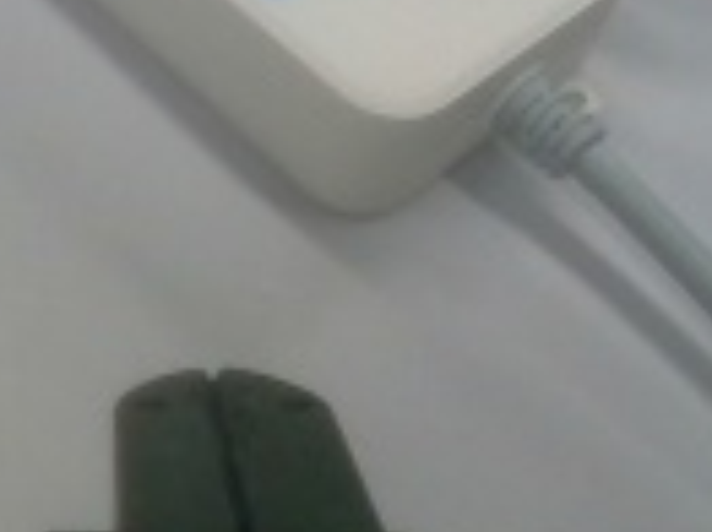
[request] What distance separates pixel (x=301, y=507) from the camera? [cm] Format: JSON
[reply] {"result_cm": 9.0}
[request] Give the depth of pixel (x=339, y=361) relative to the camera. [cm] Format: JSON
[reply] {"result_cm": 20.6}
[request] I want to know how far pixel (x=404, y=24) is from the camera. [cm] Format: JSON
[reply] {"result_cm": 21.2}
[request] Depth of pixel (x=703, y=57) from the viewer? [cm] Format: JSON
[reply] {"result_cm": 26.8}
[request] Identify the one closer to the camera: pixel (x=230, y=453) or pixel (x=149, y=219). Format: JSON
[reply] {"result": "pixel (x=230, y=453)"}
